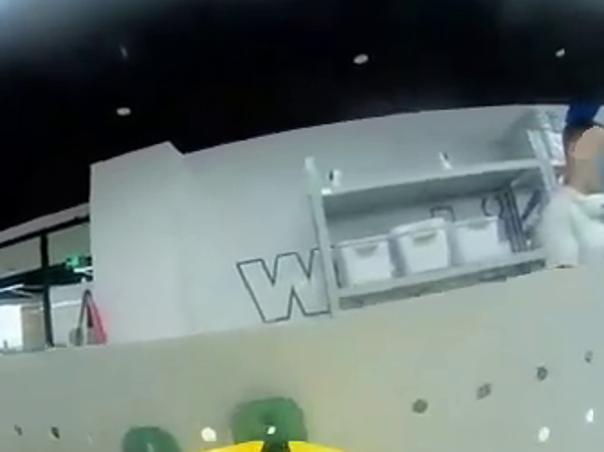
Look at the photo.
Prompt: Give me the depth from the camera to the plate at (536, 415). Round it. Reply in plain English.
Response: Looks like 0.1 m.

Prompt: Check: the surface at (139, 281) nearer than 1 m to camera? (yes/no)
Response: No.

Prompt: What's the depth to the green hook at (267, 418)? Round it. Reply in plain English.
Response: 0.1 m from the camera.

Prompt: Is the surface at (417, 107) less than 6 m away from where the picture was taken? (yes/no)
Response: Yes.

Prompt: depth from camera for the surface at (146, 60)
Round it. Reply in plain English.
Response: 2.0 m or so.

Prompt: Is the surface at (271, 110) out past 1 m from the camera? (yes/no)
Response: Yes.

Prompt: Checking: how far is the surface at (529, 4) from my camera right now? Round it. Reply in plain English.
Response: About 1.9 m.

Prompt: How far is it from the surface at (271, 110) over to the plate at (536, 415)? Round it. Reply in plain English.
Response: About 2.8 m.

